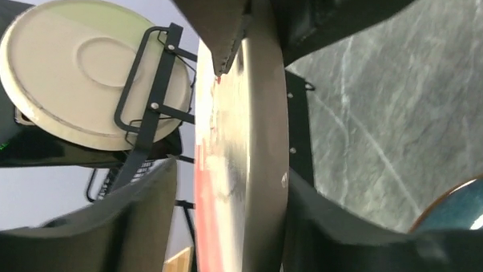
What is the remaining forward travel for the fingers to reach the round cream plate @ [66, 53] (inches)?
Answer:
7.6 inches more.
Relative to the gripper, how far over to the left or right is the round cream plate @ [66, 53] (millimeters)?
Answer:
About 181 millimeters left.
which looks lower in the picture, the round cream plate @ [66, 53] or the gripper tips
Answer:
The gripper tips are lower in the picture.
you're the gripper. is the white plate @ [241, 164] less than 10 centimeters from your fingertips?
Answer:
Yes.
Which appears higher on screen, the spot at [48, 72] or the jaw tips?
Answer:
In the image, the spot at [48, 72] appears higher than the jaw tips.
